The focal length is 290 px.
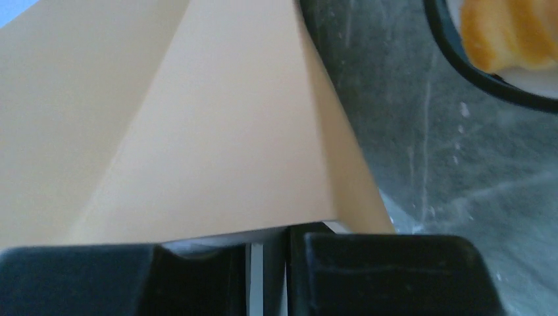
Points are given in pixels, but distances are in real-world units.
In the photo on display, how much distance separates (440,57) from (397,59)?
33 mm

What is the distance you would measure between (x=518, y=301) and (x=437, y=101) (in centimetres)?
11.6

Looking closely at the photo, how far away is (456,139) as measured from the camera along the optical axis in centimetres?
14.6

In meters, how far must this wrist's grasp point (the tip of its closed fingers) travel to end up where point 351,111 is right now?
0.128

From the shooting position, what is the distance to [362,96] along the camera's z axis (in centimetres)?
21.8

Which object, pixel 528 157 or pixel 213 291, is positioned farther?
pixel 528 157

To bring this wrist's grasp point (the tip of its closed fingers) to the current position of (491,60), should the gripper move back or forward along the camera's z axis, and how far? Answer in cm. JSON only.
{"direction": "back", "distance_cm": 6.1}

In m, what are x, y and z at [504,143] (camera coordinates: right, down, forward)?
(0.095, -0.006, 0.122)

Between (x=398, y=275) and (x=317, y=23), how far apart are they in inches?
9.63

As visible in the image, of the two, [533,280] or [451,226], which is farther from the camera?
[451,226]

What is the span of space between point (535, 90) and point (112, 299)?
0.377 ft

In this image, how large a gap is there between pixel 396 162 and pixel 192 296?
19.0 cm

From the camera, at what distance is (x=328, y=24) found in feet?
0.733

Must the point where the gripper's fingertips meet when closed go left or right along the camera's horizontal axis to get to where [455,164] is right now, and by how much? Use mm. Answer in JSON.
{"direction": "right", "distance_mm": 99}

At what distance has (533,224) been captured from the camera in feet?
0.408

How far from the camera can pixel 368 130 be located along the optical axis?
23.0 centimetres

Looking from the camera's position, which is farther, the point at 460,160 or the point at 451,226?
the point at 451,226

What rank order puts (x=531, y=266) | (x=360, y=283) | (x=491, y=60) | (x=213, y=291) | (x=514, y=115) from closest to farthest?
1. (x=360, y=283)
2. (x=213, y=291)
3. (x=491, y=60)
4. (x=514, y=115)
5. (x=531, y=266)

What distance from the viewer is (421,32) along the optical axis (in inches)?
5.52

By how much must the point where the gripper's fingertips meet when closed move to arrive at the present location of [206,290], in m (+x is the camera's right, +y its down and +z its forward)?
(-0.009, 0.006, -0.097)

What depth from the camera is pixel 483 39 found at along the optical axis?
9.0 centimetres

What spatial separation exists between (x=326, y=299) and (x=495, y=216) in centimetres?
15.3

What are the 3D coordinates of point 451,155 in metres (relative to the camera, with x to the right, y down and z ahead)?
(0.091, -0.001, 0.155)

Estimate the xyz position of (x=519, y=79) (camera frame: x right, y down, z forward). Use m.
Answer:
(0.074, -0.024, 0.089)

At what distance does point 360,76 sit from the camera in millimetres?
209

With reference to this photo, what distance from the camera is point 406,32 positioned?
150 millimetres

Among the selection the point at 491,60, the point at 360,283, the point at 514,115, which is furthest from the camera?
the point at 514,115
